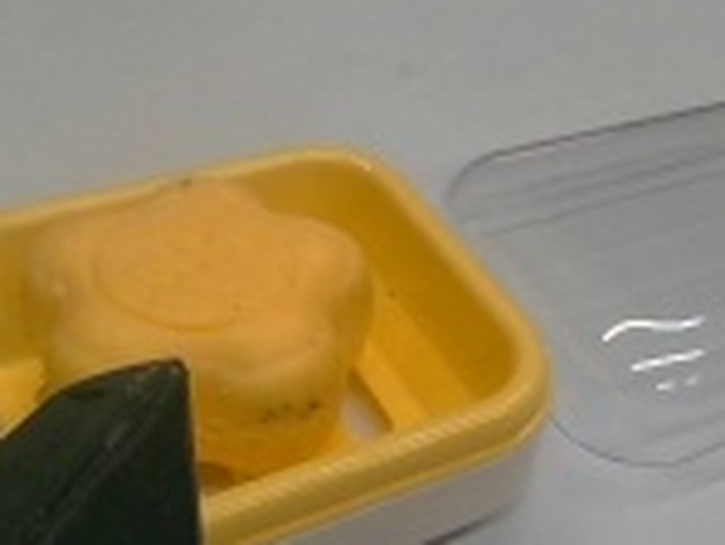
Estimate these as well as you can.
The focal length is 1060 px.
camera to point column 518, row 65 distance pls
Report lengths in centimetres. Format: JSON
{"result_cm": 35.6}
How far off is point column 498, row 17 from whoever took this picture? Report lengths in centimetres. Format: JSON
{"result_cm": 38.2}
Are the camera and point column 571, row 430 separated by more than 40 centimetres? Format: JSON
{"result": false}
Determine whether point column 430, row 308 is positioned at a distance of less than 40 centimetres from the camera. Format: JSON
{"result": true}
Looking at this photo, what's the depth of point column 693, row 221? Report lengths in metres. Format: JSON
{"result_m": 0.295}
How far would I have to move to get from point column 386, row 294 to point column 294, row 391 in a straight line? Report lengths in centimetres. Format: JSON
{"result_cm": 5.9}
